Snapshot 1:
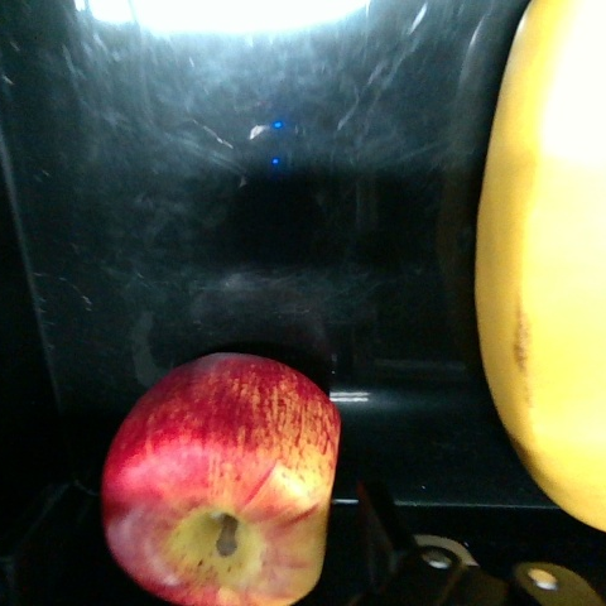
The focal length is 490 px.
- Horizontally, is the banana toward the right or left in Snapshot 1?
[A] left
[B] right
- B
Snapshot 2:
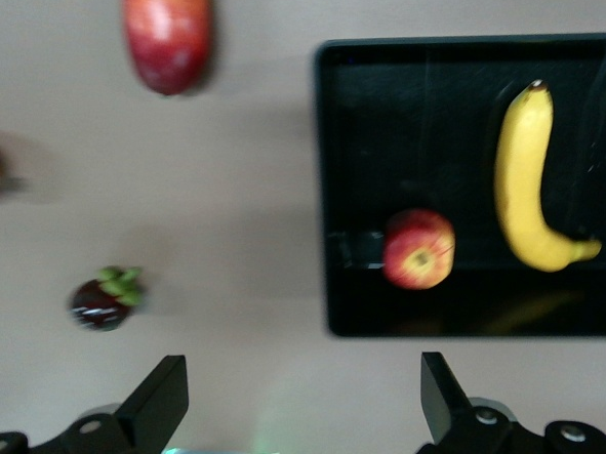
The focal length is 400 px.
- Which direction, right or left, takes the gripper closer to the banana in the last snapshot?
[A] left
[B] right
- B
